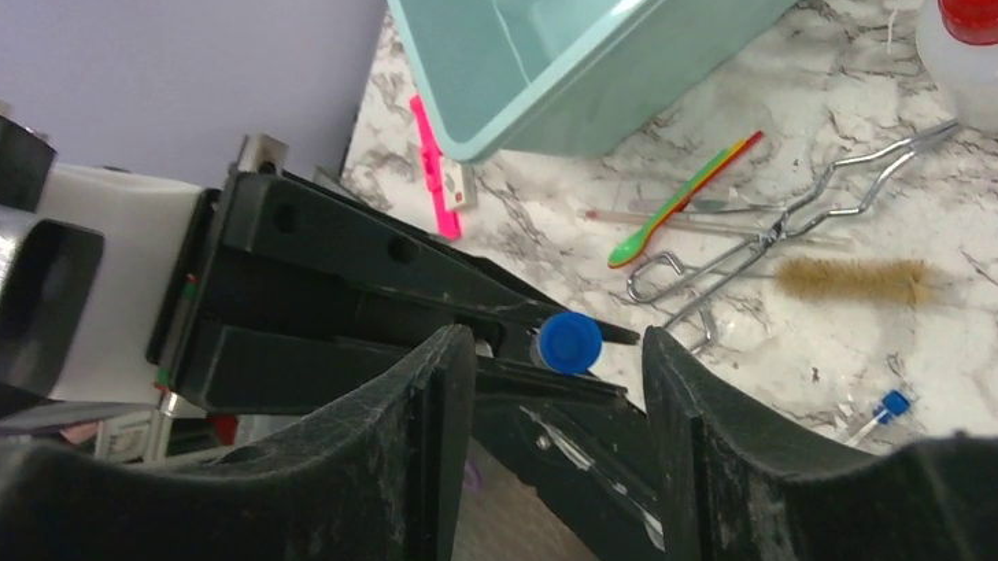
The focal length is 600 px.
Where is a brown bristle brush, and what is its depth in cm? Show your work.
Position in the image: (895, 281)
Edge pixels: (775, 280), (932, 282)
Size in the image = sqrt((932 - 775)**2 + (282 - 280)**2) = 157 px
Physical size ~ 8.9 cm
Distance = focal length * physical size / size in the image = 600 * 8.9 / 157 = 34.0 cm
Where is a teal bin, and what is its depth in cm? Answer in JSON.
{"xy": [592, 65], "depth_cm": 31.7}
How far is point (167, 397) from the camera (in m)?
0.154
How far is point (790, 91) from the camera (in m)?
0.386
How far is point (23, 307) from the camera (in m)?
0.128
